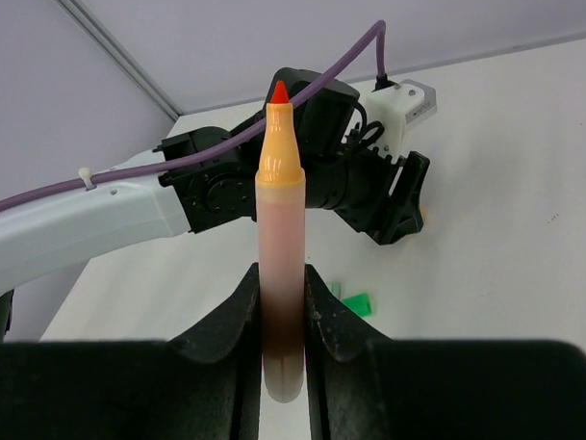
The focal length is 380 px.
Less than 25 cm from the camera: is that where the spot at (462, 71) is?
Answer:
no
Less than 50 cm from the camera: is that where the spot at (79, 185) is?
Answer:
yes
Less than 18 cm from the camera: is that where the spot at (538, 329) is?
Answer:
no
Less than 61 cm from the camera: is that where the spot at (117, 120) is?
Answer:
no
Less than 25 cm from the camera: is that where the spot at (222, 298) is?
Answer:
no
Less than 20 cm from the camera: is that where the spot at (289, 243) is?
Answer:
yes
